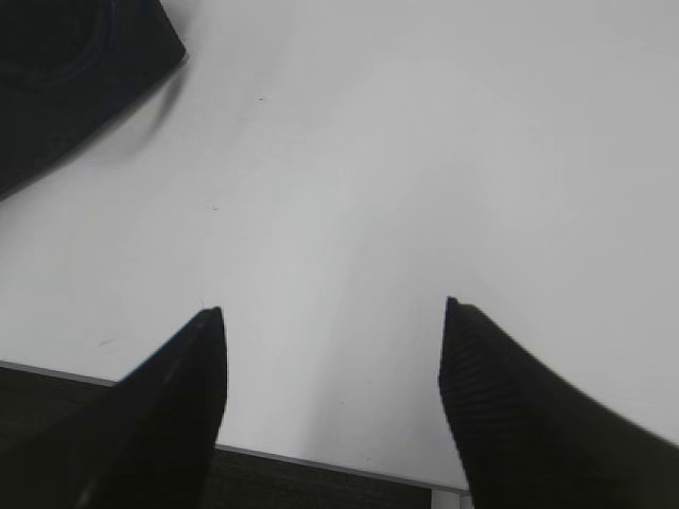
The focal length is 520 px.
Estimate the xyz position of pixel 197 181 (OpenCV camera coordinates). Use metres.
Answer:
(-0.116, -0.043, 0.421)

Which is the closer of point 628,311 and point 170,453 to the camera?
point 170,453

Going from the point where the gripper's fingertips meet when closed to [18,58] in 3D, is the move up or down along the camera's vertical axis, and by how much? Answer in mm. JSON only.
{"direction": "up", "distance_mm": 136}

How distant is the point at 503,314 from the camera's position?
36.2 cm

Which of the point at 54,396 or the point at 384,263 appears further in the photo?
the point at 54,396

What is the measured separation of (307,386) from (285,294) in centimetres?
6.7

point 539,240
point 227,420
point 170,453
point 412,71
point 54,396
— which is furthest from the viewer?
point 54,396

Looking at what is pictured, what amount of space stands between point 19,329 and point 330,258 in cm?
21.3

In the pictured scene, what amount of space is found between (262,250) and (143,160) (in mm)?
135

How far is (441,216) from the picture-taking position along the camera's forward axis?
1.335 feet

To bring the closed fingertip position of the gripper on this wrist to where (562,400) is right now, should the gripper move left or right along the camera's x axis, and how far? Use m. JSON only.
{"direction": "right", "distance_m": 0.035}

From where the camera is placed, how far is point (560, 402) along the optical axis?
0.260ft

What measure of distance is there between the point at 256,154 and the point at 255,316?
0.488ft

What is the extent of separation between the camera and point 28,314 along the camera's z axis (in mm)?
354

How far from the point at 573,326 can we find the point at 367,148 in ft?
0.69

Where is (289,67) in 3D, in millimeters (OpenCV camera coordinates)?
(-51, -161, 501)

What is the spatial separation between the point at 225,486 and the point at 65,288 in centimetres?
74.8

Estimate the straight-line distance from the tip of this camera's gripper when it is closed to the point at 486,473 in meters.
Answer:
0.04

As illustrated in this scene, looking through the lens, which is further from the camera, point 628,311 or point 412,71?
point 412,71

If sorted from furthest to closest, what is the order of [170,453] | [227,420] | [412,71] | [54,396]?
[54,396] > [412,71] > [227,420] > [170,453]

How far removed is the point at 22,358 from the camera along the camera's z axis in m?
0.34

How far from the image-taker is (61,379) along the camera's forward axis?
0.33 meters

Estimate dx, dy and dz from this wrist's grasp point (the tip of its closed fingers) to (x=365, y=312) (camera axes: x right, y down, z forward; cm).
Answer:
(1.8, 2.8, 24.0)

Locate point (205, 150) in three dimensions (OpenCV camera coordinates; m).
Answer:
(-0.115, -0.072, 0.440)

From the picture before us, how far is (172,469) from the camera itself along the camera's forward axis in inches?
3.27

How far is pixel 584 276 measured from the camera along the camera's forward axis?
380mm

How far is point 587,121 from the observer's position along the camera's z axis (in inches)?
18.39
